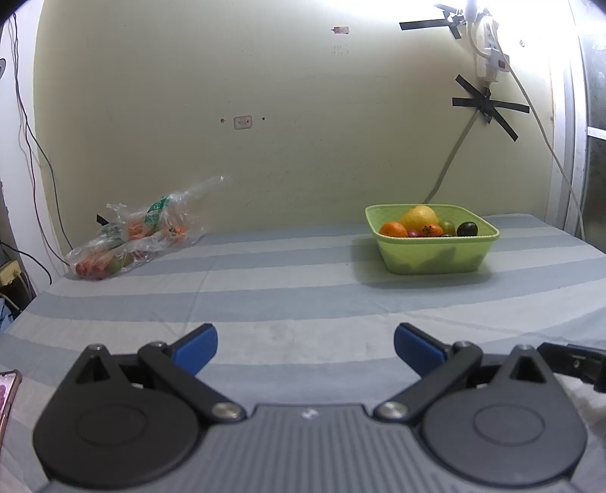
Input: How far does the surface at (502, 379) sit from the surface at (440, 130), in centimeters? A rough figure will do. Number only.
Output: 55
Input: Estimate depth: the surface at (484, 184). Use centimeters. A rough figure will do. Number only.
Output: 53
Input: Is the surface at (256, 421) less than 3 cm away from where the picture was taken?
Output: no
